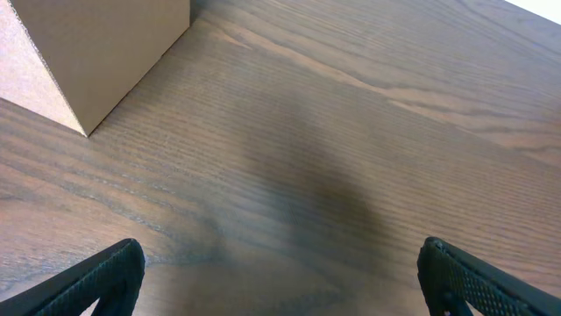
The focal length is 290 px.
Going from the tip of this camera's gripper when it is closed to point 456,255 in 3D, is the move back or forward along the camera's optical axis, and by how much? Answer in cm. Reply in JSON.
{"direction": "back", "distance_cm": 1.8}

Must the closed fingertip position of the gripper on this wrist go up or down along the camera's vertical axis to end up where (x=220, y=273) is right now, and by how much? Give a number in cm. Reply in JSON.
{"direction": "down", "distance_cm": 3.3}

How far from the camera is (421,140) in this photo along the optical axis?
26.1 centimetres

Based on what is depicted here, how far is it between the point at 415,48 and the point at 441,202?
0.640 ft

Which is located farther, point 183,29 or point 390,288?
point 183,29

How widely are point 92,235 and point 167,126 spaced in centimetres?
8.2

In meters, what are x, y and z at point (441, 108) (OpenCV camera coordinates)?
(0.169, -0.050, 0.292)

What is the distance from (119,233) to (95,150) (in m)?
0.057

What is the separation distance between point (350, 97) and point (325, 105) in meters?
0.029

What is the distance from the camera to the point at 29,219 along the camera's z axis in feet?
0.498

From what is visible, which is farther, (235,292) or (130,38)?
(130,38)

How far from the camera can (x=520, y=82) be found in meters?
0.362

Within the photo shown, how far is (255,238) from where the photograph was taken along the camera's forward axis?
17.9 centimetres

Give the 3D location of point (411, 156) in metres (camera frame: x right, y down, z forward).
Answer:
(0.117, 0.000, 0.248)

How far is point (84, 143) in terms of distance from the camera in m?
0.179

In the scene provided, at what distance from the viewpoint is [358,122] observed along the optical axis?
0.823 ft

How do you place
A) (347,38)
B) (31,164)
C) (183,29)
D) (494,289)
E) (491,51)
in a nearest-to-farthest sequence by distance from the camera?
1. (494,289)
2. (31,164)
3. (183,29)
4. (347,38)
5. (491,51)

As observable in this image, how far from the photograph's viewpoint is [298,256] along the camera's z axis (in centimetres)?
18.0

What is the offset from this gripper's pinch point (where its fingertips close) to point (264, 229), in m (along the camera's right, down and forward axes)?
(-0.009, 0.012, 0.088)

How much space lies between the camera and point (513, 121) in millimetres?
315

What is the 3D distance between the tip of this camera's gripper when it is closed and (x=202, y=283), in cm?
8.5

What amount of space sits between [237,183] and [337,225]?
7.5cm

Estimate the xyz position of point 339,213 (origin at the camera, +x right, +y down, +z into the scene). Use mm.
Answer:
(44, 41, 203)

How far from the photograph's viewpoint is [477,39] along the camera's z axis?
38.7 cm

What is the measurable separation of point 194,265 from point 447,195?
20.7cm

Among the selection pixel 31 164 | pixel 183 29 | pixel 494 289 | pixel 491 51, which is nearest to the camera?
pixel 494 289

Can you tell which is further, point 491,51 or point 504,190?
point 491,51
